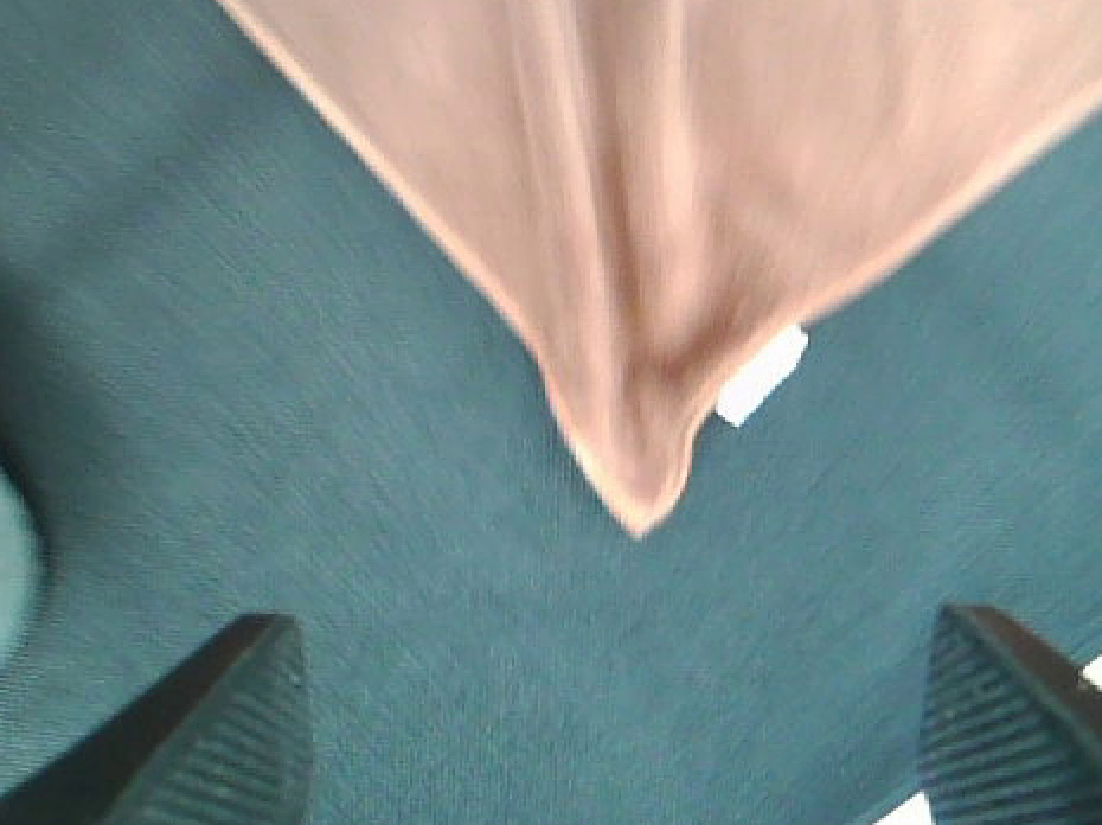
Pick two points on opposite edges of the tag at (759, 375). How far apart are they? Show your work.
Real span ≈ 3.5 cm
Edge pixels: (721, 416), (802, 332)
Apparent span = √((802 - 721)² + (416 - 332)²) = 117 px
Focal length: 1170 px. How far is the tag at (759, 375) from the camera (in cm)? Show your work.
Distance from the camera = focal length · real span / apparent span = 1170 · 3.5 / 117 = 35.0 cm
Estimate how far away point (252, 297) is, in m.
0.357
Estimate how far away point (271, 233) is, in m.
0.355
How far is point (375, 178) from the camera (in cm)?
35.3
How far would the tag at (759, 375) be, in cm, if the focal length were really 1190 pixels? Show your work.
Distance from the camera = focal length · real span / apparent span = 1190 · 3.5 / 117 = 35.6 cm
